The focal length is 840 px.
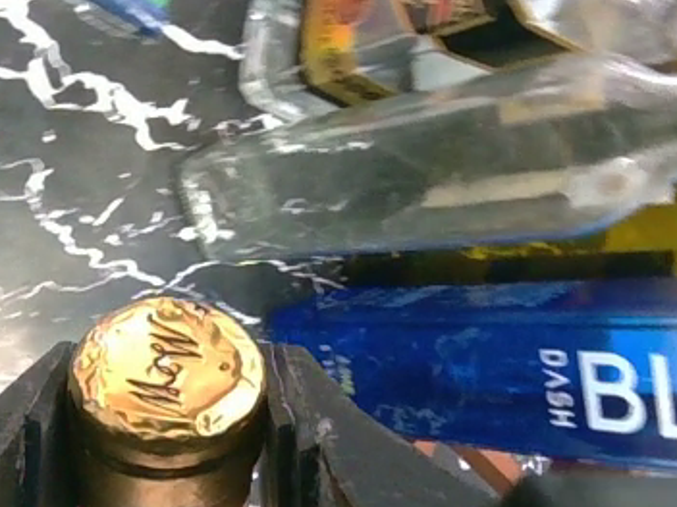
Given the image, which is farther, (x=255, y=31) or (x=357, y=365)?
(x=255, y=31)

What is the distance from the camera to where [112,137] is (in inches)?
14.22

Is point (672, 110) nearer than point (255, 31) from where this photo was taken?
Yes

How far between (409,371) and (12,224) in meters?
0.178

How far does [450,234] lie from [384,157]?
0.122 feet

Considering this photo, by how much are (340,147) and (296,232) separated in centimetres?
4.3

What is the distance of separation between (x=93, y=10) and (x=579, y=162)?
214mm

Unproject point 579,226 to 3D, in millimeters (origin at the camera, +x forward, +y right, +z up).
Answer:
(276, 74, 8)

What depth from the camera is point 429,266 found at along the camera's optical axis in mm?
430

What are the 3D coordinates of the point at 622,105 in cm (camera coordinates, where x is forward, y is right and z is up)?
(26.5, 8.4, 4.4)

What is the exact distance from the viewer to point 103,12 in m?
0.357

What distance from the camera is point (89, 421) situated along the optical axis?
10.6 cm

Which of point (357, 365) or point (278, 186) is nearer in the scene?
point (278, 186)

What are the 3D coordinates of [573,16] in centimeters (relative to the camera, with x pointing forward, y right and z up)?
(30.7, 8.1, 8.3)

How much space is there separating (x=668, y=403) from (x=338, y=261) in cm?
20.6

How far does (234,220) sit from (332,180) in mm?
65

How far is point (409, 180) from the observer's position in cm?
30.6

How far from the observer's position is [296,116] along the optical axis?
0.426m

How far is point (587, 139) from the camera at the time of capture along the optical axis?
26.8cm

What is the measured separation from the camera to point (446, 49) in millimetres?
340

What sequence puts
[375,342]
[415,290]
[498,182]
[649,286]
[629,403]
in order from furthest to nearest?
[415,290] → [375,342] → [649,286] → [629,403] → [498,182]

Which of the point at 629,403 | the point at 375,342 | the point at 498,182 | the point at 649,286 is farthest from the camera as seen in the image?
the point at 375,342

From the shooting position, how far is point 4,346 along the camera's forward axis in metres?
0.318
